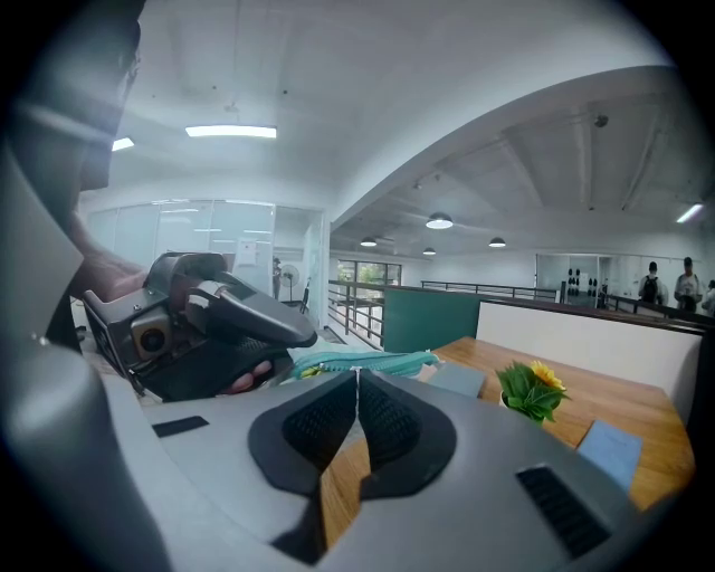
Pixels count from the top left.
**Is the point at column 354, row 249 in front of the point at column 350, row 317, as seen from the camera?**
No.

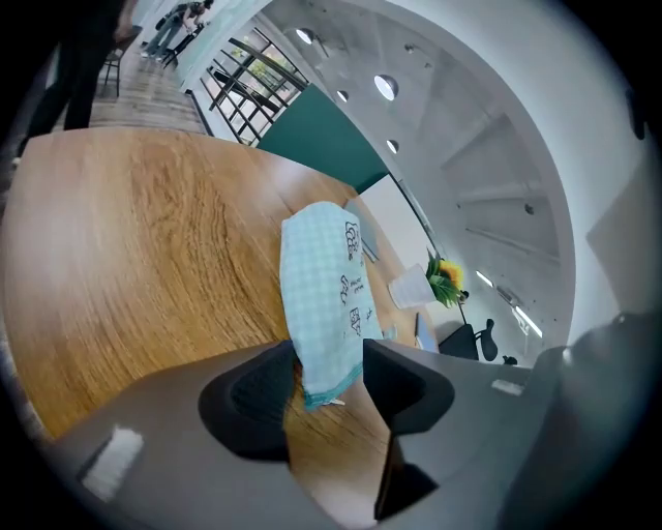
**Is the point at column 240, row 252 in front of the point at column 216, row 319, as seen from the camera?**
No.

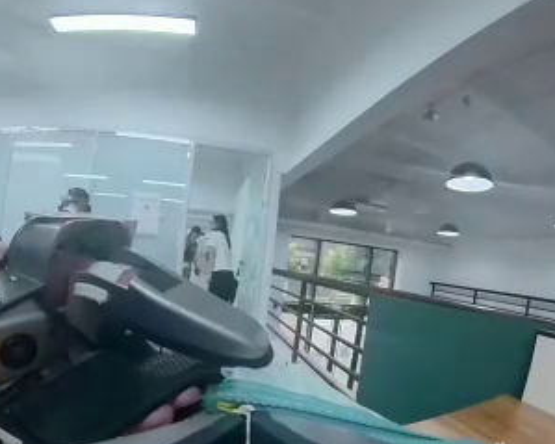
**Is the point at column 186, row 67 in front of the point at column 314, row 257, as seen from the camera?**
Yes.

